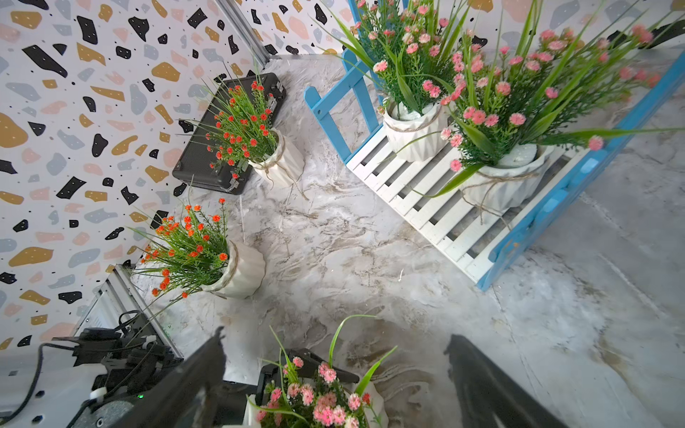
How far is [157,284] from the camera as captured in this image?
0.56 meters

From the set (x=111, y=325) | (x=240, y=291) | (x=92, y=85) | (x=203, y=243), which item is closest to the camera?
(x=203, y=243)

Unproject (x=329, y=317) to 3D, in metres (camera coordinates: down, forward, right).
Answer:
(0.150, 0.367, -0.012)

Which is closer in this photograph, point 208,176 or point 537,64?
point 537,64

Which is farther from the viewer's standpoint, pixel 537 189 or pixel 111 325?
pixel 111 325

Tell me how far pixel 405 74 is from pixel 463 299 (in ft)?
0.87

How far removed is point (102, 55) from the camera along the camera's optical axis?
528mm

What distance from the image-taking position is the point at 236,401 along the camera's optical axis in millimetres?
243

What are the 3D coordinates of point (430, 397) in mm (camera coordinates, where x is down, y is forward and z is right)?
(204, 282, 109)

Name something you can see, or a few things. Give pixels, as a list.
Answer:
- pink-flowered plastic plant [326,403]

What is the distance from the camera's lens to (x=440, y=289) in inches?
12.62

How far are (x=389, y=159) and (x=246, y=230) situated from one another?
1.053 feet

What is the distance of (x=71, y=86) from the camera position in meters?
0.51

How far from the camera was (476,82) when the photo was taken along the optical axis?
0.749ft

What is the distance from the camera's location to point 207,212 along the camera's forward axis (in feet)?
1.94

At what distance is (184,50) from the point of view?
63.9cm

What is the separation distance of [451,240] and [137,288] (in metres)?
0.71

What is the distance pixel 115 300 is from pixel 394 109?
0.77 metres
